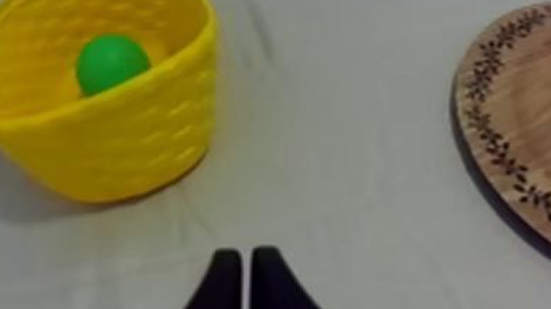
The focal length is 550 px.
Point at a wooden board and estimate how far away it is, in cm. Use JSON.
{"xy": [534, 109], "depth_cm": 41.1}
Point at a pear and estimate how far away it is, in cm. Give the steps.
Pixel: (111, 63)
Endpoints: (77, 76), (139, 45)
Size in the image = √((139 - 77)² + (76 - 45)²) = 69 px
Physical size ≈ 6.2 cm
Distance = focal length · physical size / size in the image = 550 · 6.2 / 69 = 49.4 cm
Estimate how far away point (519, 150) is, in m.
0.381
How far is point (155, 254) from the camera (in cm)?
40.2
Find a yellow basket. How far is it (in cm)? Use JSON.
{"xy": [118, 138], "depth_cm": 37.2}
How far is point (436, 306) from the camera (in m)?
0.327
